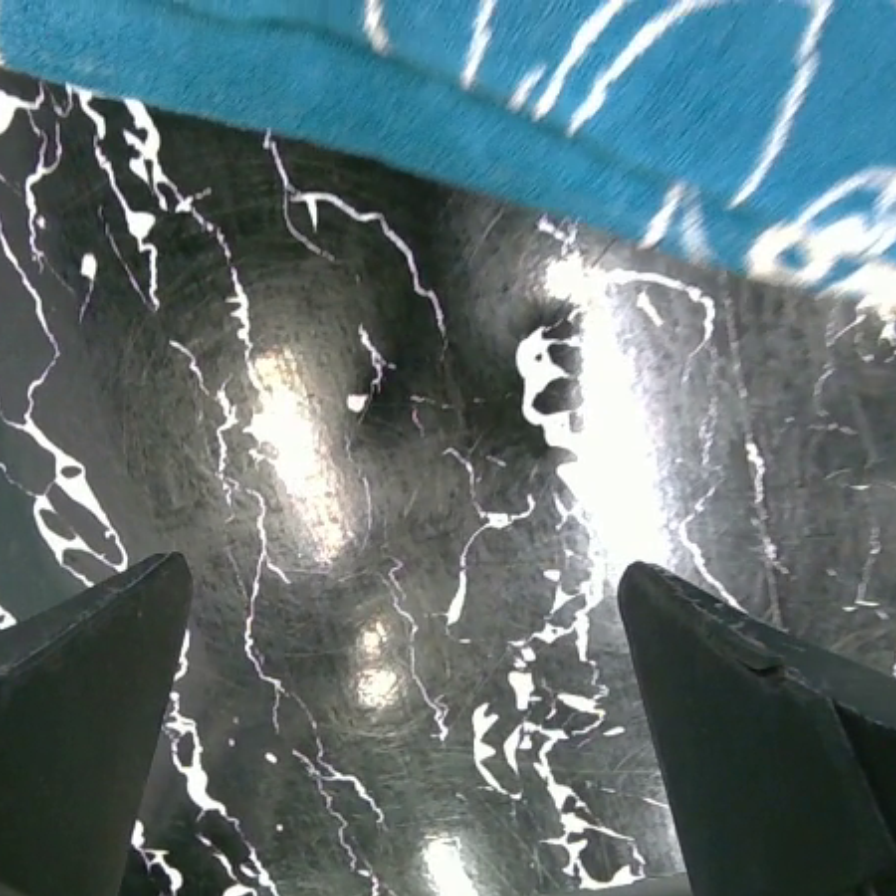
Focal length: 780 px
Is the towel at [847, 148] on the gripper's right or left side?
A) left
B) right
B
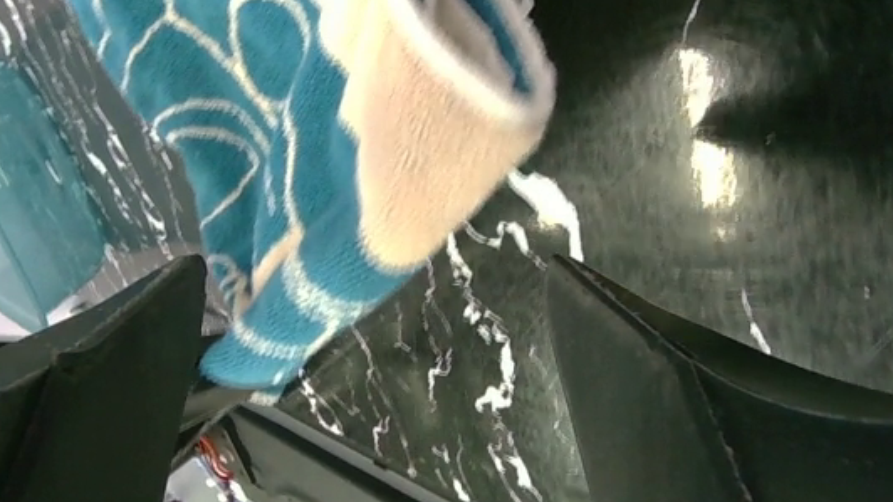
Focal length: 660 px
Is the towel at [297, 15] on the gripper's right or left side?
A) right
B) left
B
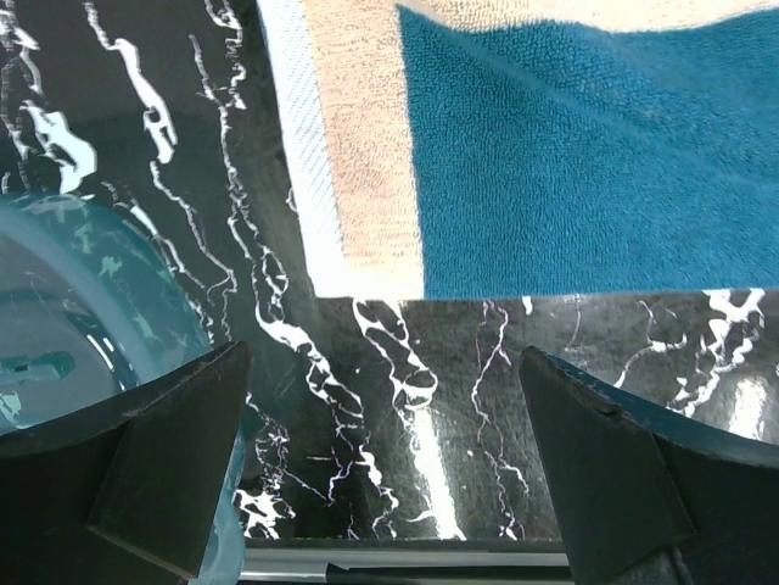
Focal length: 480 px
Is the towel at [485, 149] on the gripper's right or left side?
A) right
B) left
A
